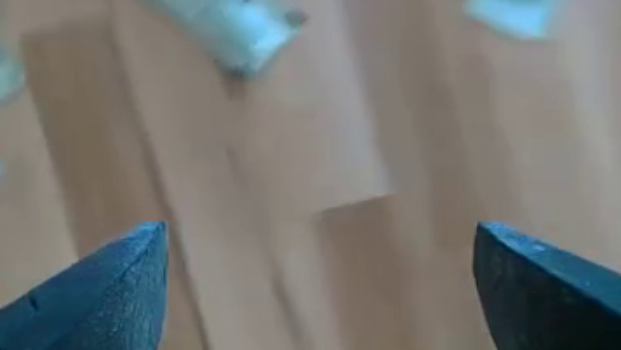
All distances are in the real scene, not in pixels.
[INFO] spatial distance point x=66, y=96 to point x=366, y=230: 0.135 m
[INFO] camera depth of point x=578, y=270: 0.086 m
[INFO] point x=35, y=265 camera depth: 0.230 m
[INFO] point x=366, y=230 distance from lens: 0.238 m
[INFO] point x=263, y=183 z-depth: 0.234 m
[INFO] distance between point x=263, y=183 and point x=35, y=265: 0.101 m
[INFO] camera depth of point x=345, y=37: 0.231 m
